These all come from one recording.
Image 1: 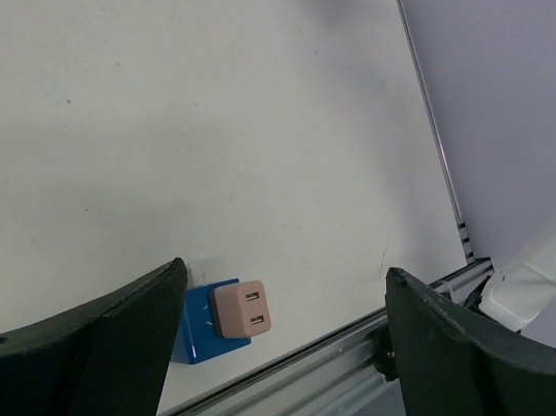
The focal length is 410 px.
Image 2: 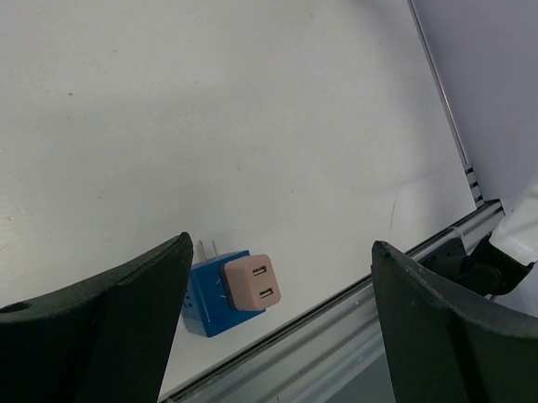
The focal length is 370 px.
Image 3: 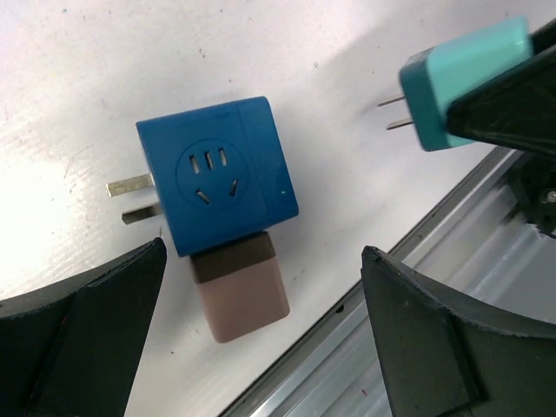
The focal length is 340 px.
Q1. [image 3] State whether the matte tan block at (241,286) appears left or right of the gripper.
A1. Left.

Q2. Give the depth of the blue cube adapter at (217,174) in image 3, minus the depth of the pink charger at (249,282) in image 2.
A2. -5.2 inches.

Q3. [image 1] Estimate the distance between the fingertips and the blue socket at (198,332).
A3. 8.0 inches.

